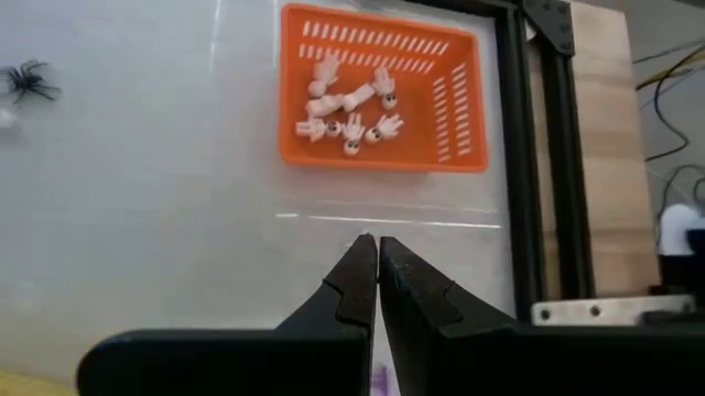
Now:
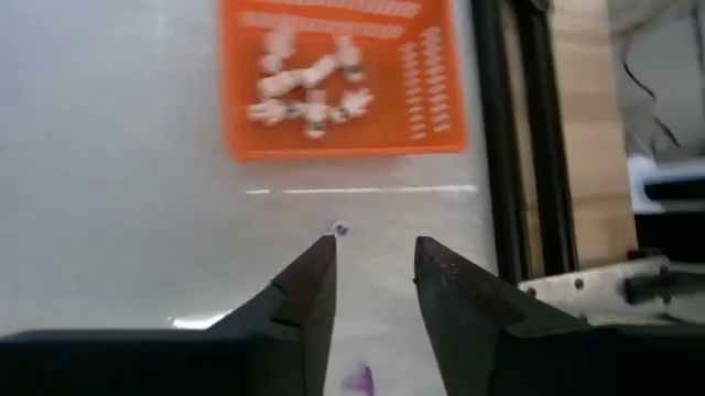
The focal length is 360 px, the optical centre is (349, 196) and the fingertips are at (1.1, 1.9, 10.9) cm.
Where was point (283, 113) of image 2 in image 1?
[325, 131]
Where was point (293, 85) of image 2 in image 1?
[335, 107]
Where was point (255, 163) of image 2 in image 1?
[299, 168]
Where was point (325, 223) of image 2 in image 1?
[354, 231]
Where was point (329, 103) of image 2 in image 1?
[365, 125]
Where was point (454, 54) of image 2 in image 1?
[478, 88]
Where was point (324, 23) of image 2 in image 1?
[363, 57]
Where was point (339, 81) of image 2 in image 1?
[375, 107]
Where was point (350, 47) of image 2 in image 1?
[386, 78]
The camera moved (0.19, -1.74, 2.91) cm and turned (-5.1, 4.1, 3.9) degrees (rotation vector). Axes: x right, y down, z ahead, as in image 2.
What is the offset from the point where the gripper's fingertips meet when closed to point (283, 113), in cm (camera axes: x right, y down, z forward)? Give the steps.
In image 1: (325, 131)
Lens distortion: small
With the camera's turn undone = (325, 131) rotated by (5.1, -4.1, -3.9) degrees = (293, 99)
Disparity in y = 99 - 113 = -14 px
Pixels from centre = 99 - 196 = -97 px
Depth = (focal length × move down - pixels from centre × move ahead) / disparity = (360 × (-1.74) - (-97) × 2.91) / (-14) = (-626.4 - (-282.27)) / (-14) = -344.13 / (-14) = 24.6 cm
Right of the camera = (x - centre x) × depth / focal length = (283 - 349) × 24.6 / 360 = -4.5 cm
Down from the camera = (y - centre y) × depth / focal length = (113 - 196) × 24.6 / 360 = -5.7 cm
From the fingertips = (right, down, depth) - fingertips = (-4.5, -5.7, 24.6) - (1.1, 1.9, 10.9) = (-5.6, -7.6, 13.7) cm
Between the fingers? no
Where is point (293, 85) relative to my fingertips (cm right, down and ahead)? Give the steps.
In image 1: (335, 107)
Lens distortion: small
With the camera's turn undone = (335, 107) rotated by (5.1, -4.1, -3.9) degrees = (301, 74)
Disparity in y = 74 - 85 = -11 px
Pixels from centre = 74 - 196 = -122 px
Depth = (focal length × move down - pixels from centre × move ahead) / disparity = (360 × (-1.74) - (-122) × 2.91) / (-11) = (-626.4 - (-355.02)) / (-11) = -271.38 / (-11) = 24.7 cm
Right of the camera = (x - centre x) × depth / focal length = (293 - 349) × 24.7 / 360 = -3.8 cm
Down from the camera = (y - centre y) × depth / focal length = (85 - 196) × 24.7 / 360 = -7.6 cm
From the fingertips = (right, down, depth) - fingertips = (-3.8, -7.6, 24.7) - (1.1, 1.9, 10.9) = (-4.9, -9.5, 13.8) cm
Between the fingers? no
